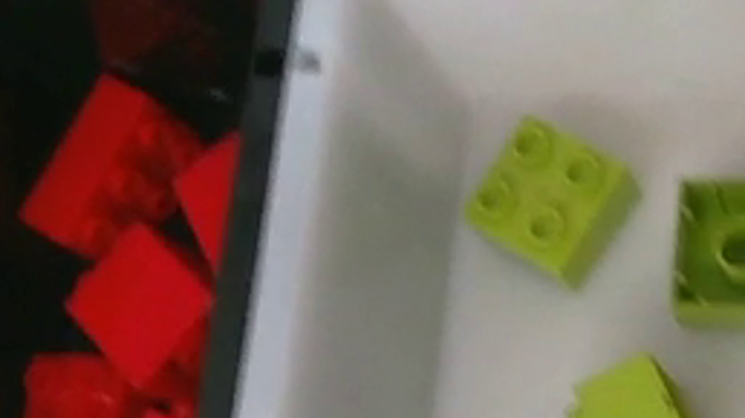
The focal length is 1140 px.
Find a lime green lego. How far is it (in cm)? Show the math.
Position in the image: (555, 197)
Edge pixels: (497, 162), (611, 236)
Apparent span = sqrt((611 - 497)^2 + (236 - 162)^2) = 136 px
Physical span: about 3.4 cm
Distance = focal length * physical span / apparent span = 1140 * 3.4 / 136 = 28.5 cm
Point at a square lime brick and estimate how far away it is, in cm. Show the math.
Position in the image: (737, 226)
Edge pixels: (736, 323), (743, 179)
Apparent span = sqrt((743 - 736)^2 + (323 - 179)^2) = 144 px
Physical span: about 3.3 cm
Distance = focal length * physical span / apparent span = 1140 * 3.3 / 144 = 26.1 cm
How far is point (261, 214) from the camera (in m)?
0.241
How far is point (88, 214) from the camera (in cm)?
31.6
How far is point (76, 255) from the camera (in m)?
0.343
